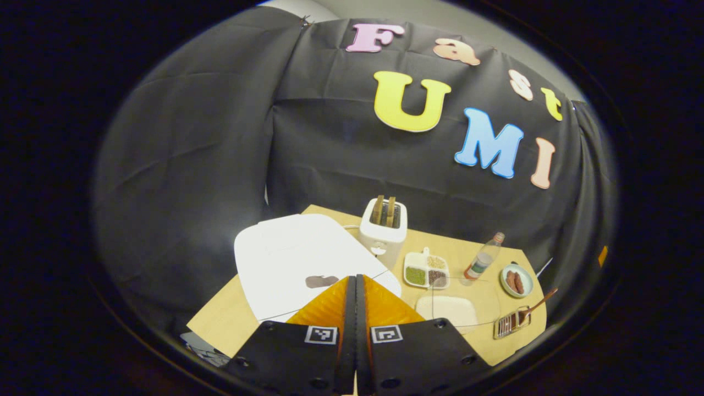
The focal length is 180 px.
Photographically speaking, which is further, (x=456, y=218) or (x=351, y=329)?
(x=456, y=218)

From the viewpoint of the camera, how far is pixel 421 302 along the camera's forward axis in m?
0.410

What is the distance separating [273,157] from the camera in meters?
0.876

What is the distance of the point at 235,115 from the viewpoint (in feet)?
1.864

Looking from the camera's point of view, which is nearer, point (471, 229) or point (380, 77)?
point (380, 77)

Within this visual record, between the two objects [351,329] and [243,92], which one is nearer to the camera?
[351,329]

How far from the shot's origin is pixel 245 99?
22.43 inches

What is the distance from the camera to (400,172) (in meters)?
0.780

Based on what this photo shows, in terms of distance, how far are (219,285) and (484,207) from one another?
5.138ft

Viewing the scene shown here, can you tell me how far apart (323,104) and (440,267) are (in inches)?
37.06

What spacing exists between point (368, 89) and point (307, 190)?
0.662 m

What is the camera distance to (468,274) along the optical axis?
0.450 meters

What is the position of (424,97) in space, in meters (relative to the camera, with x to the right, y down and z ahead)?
(0.319, -0.524, 0.604)

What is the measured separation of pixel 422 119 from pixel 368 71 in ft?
1.190

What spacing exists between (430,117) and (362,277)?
77.7cm

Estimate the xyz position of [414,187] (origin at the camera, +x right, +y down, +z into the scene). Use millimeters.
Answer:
(289, -72, 791)

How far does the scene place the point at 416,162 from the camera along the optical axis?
742 millimetres

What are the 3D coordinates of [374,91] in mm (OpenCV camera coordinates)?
(95, -562, 643)

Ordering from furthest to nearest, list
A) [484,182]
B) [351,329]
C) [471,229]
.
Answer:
[471,229], [484,182], [351,329]

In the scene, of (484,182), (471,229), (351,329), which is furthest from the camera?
(471,229)

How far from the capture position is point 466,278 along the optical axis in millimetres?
461

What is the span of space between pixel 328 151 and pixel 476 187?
0.755m

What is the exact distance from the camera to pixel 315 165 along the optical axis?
851 millimetres
